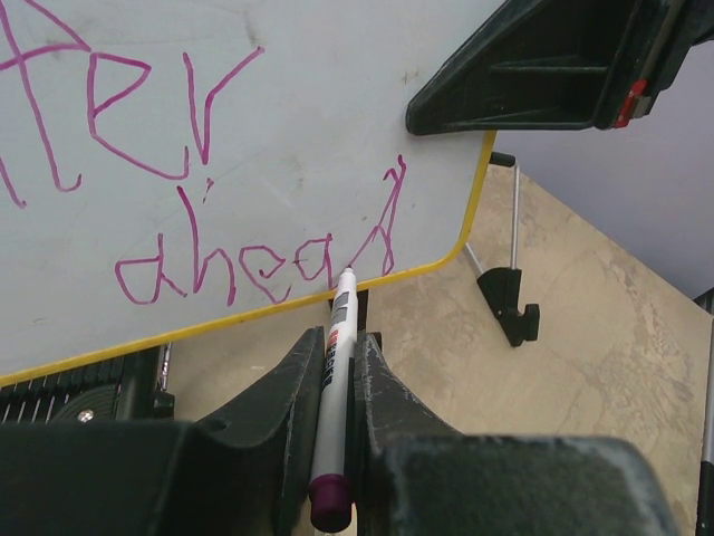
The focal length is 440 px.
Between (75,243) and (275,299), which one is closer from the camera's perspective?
(75,243)

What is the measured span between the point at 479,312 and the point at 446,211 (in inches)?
7.56

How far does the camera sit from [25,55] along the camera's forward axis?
0.378ft

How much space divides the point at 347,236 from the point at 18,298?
0.415 feet

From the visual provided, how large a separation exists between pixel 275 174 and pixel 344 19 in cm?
5.8

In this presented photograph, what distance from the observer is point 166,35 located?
0.125 meters

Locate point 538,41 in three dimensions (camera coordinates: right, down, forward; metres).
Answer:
(0.068, -0.089, 0.167)

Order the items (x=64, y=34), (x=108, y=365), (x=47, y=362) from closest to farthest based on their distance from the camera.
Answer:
(x=64, y=34) → (x=47, y=362) → (x=108, y=365)

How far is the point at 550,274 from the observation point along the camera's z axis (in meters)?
0.451

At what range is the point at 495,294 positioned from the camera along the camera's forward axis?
15.15 inches

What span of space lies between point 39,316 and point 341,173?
0.126m

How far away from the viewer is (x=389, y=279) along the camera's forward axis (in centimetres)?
23.0

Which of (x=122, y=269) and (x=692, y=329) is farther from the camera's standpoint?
(x=692, y=329)

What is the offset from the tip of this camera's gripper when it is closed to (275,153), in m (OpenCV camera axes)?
(-0.025, -0.068, 0.012)

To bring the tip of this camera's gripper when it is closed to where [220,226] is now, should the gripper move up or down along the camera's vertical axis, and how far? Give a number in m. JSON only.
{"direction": "up", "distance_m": 0.042}

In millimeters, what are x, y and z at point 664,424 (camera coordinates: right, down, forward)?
(265, 135, 380)

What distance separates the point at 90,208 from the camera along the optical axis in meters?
0.144

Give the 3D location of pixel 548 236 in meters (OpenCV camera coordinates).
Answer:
(0.208, -0.040, 0.490)

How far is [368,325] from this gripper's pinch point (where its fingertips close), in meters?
0.191

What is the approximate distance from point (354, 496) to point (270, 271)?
122 mm

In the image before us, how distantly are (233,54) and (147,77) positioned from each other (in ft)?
0.087

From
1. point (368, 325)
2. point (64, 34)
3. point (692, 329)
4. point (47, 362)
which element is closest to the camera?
point (64, 34)

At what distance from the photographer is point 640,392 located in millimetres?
394

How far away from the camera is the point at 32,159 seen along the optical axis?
0.129m

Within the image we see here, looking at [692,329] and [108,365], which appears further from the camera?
[692,329]

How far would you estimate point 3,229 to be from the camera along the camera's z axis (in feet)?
0.450

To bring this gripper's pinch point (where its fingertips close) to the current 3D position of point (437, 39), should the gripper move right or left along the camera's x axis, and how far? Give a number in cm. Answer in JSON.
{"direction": "right", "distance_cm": 3.5}
